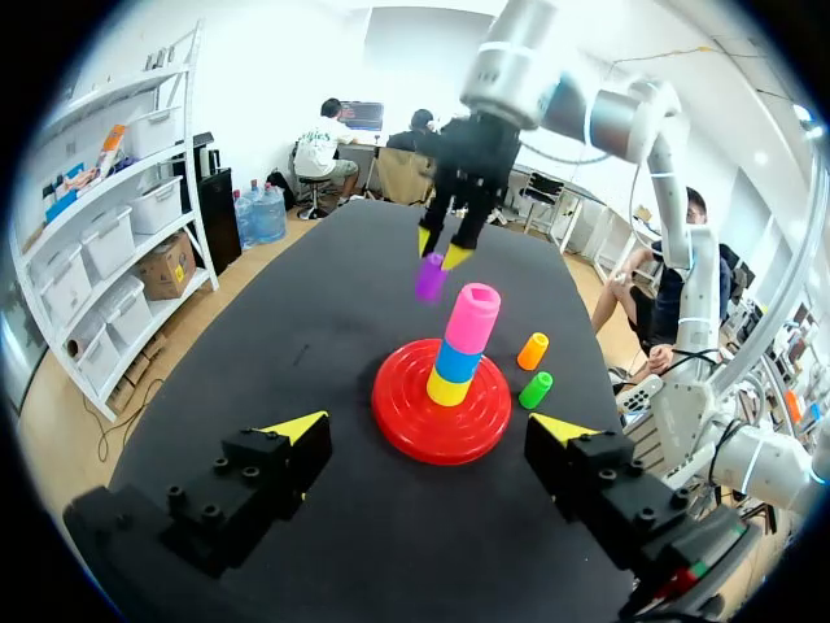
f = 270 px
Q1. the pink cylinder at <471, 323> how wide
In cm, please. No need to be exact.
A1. 4

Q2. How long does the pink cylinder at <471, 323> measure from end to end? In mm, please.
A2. 62

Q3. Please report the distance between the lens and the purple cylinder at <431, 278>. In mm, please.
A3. 333

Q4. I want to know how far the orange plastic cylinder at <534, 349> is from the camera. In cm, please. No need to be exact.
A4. 37

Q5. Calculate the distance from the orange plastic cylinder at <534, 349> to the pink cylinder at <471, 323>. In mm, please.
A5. 191

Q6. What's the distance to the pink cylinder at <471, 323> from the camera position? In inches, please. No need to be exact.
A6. 9

